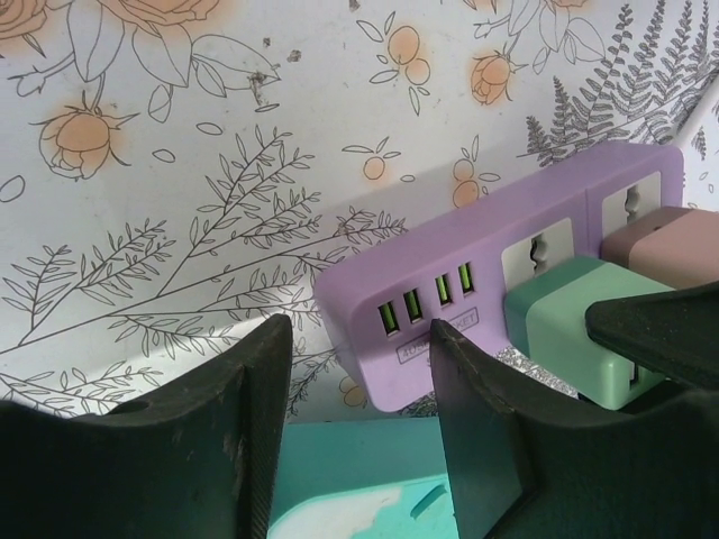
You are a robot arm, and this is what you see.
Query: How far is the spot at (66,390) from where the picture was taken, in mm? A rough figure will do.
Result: 139 mm
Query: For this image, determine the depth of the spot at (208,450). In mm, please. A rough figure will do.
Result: 75 mm
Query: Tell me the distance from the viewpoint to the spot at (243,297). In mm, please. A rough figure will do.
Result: 153 mm
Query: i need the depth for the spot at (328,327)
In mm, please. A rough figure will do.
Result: 166 mm
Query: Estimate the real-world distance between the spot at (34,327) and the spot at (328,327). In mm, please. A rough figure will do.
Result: 93 mm
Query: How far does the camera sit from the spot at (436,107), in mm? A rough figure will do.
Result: 161 mm
